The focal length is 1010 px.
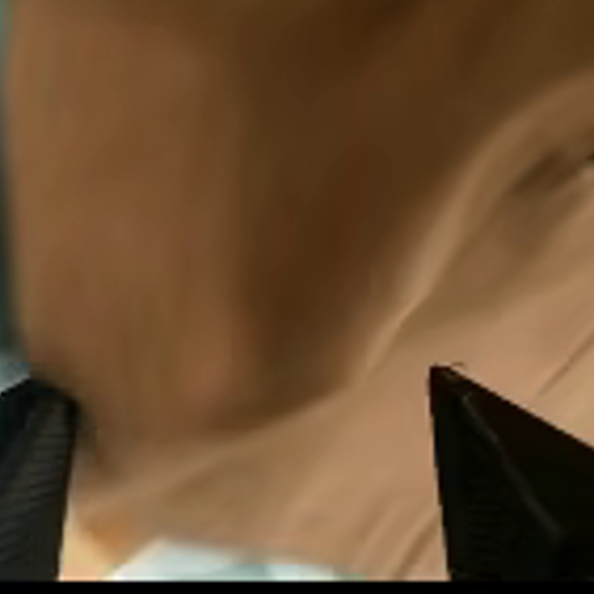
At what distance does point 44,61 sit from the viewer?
0.14 m

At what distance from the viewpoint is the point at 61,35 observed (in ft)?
0.45

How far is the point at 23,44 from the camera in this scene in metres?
0.14

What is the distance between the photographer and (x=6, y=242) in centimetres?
15.6
